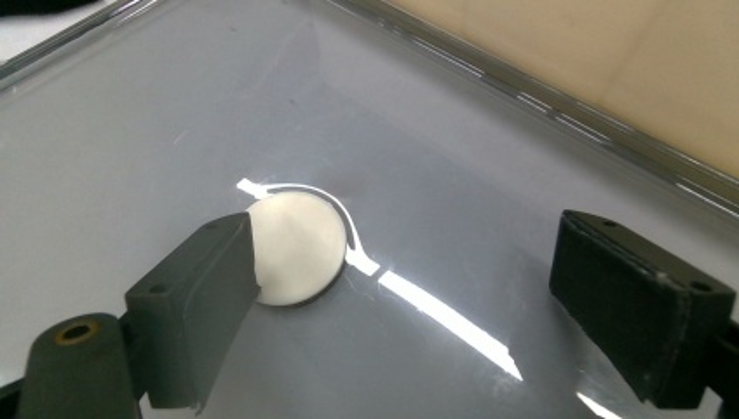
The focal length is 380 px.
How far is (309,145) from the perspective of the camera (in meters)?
0.132

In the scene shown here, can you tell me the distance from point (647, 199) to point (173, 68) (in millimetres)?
179

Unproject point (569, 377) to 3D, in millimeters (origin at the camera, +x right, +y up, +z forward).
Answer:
(50, -42, 93)

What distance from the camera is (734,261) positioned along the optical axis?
10.5 cm

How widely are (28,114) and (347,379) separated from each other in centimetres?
15.8

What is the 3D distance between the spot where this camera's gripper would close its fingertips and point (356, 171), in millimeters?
26

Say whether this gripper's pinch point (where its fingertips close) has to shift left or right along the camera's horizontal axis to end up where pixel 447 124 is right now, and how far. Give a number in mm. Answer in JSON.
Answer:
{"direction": "right", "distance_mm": 19}

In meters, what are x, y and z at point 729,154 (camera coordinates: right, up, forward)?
(0.105, 0.016, 0.110)

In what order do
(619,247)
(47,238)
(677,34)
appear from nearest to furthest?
1. (619,247)
2. (677,34)
3. (47,238)

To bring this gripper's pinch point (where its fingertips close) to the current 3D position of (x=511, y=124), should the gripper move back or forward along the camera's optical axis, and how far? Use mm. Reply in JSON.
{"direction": "forward", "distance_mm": 19}

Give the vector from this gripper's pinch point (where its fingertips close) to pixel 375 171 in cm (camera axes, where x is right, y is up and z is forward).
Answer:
(-0.7, 1.9, 1.3)

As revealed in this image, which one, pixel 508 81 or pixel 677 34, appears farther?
pixel 508 81

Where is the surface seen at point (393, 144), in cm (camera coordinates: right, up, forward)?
(0.8, 2.2, 13.0)

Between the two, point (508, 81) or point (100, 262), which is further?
point (508, 81)

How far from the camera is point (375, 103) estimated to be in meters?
0.140

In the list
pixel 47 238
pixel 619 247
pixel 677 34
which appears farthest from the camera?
pixel 47 238

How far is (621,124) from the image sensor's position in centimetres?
12.5

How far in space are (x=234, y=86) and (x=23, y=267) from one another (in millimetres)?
91

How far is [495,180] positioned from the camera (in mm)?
121

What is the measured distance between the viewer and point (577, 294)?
80mm

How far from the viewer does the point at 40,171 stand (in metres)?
0.132

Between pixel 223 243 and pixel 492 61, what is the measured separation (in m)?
0.120

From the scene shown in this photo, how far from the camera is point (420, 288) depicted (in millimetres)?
106

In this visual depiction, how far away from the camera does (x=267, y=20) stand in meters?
0.167

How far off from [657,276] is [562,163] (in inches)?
2.71

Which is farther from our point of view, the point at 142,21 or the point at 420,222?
the point at 142,21

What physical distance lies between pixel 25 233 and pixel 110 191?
0.027 m
